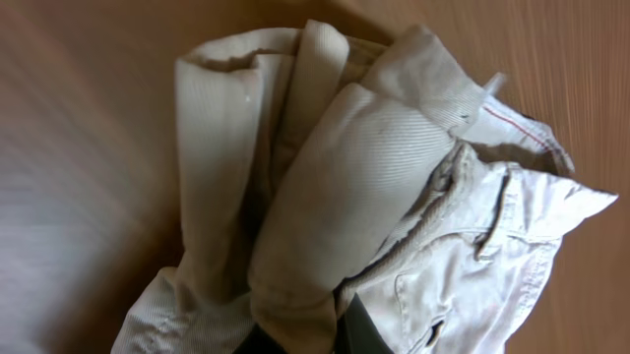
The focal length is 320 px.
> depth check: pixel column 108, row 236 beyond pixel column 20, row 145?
Yes.
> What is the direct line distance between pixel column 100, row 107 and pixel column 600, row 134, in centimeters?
35.4 centimeters.
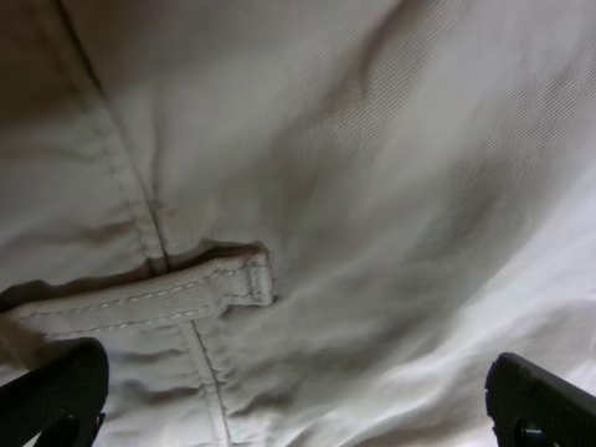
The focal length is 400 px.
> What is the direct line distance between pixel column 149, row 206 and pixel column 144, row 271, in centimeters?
1.6 centimeters.
